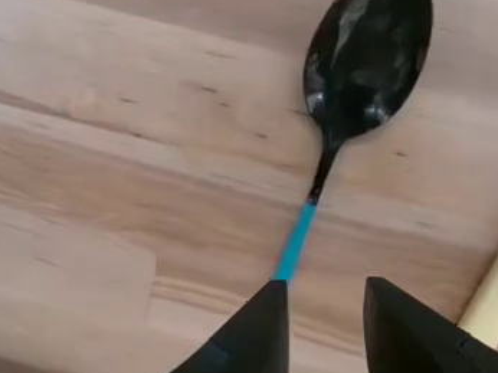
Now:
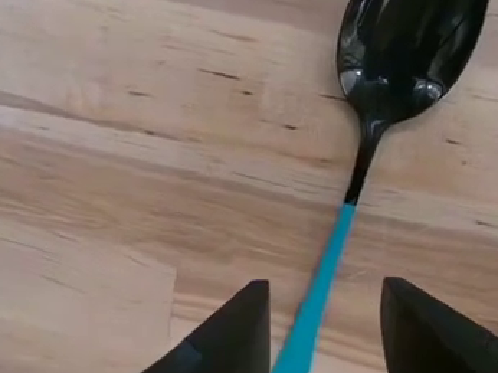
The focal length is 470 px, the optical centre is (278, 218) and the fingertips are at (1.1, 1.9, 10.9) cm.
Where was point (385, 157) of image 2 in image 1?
[342, 165]
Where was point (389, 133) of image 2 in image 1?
[346, 145]
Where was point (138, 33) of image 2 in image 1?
[129, 48]
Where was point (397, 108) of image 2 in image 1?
[352, 125]
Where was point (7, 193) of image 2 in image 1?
[7, 183]
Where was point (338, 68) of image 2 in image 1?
[304, 88]
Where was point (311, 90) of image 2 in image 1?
[280, 104]
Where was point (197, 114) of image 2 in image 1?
[179, 121]
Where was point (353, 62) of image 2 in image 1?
[316, 85]
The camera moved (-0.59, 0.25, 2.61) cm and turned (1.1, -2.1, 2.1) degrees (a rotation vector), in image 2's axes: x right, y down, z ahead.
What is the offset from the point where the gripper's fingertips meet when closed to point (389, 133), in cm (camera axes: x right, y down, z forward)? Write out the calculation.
Same point in image 1: (346, 145)
Lens distortion: small
Without the rotation = (346, 145) rotated by (-1.1, 2.1, -2.1) degrees = (361, 151)
Disparity in x = 361 − 389 = -28 px
Pixels from centre = 361 − 278 = 83 px
Depth = (focal length × move right − pixels from centre × move ahead) / disparity = (470 × (-0.59) − 83 × 2.61) / (-28) = (-277.3 − 216.63) / (-28) = -493.93 / (-28) = 17.6 cm
Right of the camera = (x − centre x) × depth / focal length = (389 − 278) × 17.6 / 470 = 4.2 cm
Down from the camera = (y − centre y) × depth / focal length = (133 − 218) × 17.6 / 470 = -3.2 cm
From the fingertips = (right, down, depth) − fingertips = (4.2, -3.2, 17.6) − (1.1, 1.9, 10.9) = (3.1, -5.1, 6.7) cm
Between the fingers? no
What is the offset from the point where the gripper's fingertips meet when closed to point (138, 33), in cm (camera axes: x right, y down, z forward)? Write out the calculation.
Same point in image 1: (129, 48)
Lens distortion: small
Without the rotation = (129, 48) rotated by (-1.1, 2.1, -2.1) degrees = (143, 65)
Disparity in y = 65 − 33 = 32 px
Pixels from centre = 65 − 218 = -153 px
Depth = (focal length × move down − pixels from centre × move ahead) / disparity = (470 × 0.25 − (-153) × 2.61) / 32 = (117.5 − (-399.33)) / 32 = 516.83 / 32 = 16.2 cm
Right of the camera = (x − centre x) × depth / focal length = (138 − 278) × 16.2 / 470 = -4.8 cm
Down from the camera = (y − centre y) × depth / focal length = (33 − 218) × 16.2 / 470 = -6.4 cm
From the fingertips = (right, down, depth) − fingertips = (-4.8, -6.4, 16.2) − (1.1, 1.9, 10.9) = (-5.9, -8.3, 5.3) cm
Between the fingers? no
